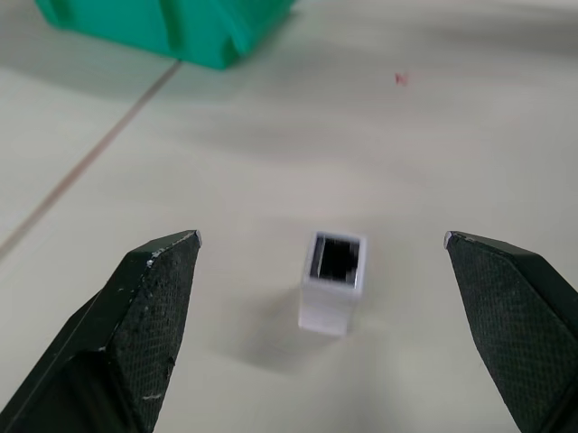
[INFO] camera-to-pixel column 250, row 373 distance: 10.9 centimetres
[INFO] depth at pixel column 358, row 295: 9.9 centimetres
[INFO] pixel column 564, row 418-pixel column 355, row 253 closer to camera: Pixel column 564, row 418
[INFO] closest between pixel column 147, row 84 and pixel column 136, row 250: Pixel column 136, row 250
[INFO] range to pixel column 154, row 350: 6.9 centimetres
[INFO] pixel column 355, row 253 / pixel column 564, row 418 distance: 5.7 centimetres
